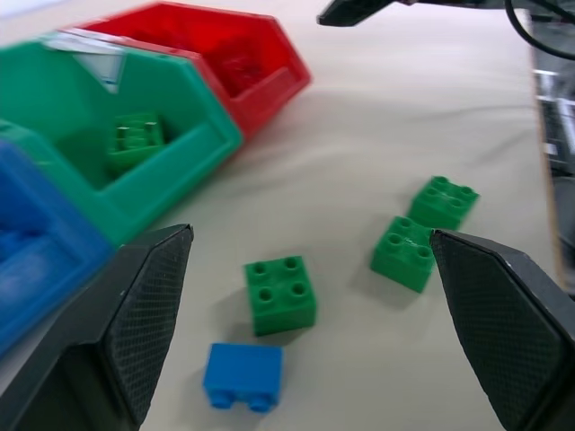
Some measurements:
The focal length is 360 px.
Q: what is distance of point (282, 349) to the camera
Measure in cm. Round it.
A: About 16 cm.
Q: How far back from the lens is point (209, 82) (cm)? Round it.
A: About 25 cm.
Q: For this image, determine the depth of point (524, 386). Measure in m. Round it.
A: About 0.06 m.
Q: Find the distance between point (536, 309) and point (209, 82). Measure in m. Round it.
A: About 0.24 m.
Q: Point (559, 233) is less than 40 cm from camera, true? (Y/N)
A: Y.
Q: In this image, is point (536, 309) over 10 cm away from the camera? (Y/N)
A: N.
